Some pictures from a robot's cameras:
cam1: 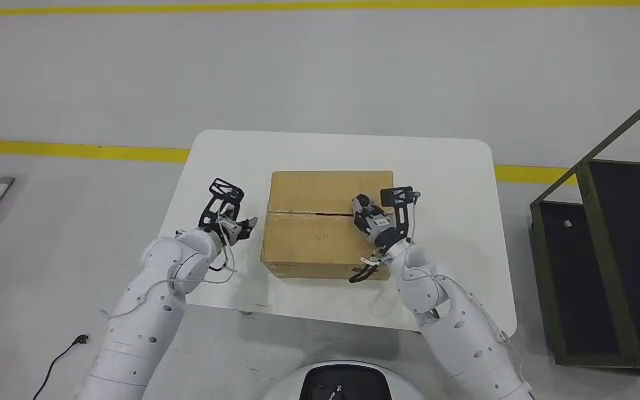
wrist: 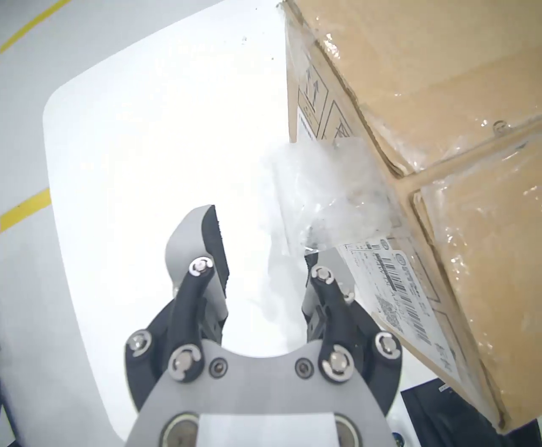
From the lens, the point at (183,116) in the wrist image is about 280mm away.
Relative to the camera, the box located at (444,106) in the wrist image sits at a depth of 83mm.
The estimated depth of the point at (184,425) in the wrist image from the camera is 53mm.
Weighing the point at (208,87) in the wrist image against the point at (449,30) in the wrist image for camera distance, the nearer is the point at (449,30) in the wrist image.
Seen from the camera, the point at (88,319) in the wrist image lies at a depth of 271mm.
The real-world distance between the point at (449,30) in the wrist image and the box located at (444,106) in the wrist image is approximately 44mm.
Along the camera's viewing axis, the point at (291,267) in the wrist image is 246mm out.
